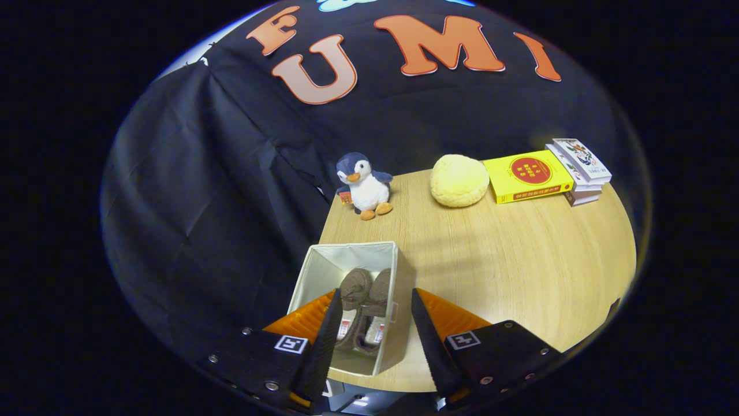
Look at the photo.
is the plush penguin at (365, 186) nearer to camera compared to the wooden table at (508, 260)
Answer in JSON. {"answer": false}
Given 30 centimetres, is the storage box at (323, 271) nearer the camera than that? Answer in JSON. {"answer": false}
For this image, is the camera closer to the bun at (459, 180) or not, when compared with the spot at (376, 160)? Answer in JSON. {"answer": true}
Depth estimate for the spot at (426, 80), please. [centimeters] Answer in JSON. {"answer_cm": 43.0}
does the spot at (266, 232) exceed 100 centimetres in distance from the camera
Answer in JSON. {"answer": false}
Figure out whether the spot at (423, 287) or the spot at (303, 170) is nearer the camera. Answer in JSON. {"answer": "spot at (423, 287)"}
